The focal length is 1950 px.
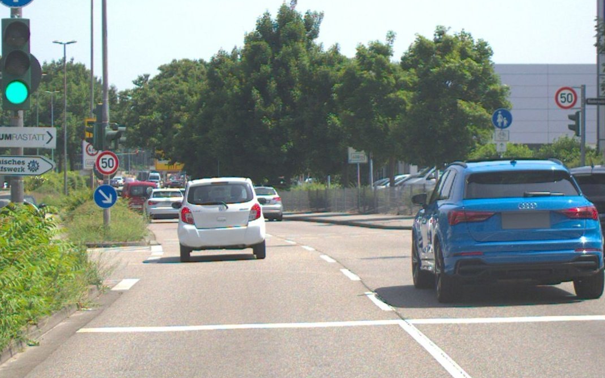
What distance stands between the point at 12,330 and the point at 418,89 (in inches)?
2560

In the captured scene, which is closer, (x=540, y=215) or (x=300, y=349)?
(x=300, y=349)

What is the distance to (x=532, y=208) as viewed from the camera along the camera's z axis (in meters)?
21.2

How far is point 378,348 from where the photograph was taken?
16649 millimetres

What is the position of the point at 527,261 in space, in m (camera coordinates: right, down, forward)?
(2.42, 0.77, 21.02)

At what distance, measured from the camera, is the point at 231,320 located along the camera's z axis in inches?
791

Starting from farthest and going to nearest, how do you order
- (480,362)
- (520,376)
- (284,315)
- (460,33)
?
1. (460,33)
2. (284,315)
3. (480,362)
4. (520,376)

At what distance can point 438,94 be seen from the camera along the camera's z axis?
68.4 m

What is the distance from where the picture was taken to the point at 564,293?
22626 mm

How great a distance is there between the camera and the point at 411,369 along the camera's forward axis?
48.7 ft

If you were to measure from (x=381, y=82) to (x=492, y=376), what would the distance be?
2585 inches

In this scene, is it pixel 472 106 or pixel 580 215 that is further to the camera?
pixel 472 106

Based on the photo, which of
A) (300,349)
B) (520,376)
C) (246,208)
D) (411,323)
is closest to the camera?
(520,376)

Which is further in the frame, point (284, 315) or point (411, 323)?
point (284, 315)

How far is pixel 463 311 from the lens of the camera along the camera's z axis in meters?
20.4

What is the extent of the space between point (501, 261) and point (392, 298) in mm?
2204

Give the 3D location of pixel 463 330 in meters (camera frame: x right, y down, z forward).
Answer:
(1.50, 1.31, 18.23)

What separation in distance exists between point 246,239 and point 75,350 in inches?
703

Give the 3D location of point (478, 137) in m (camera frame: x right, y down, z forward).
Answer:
(6.01, -1.75, 66.83)

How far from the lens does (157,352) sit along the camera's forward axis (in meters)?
16.9

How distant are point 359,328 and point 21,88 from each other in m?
7.08

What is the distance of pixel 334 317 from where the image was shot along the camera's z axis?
20155 mm

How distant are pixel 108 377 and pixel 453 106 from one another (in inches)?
2158
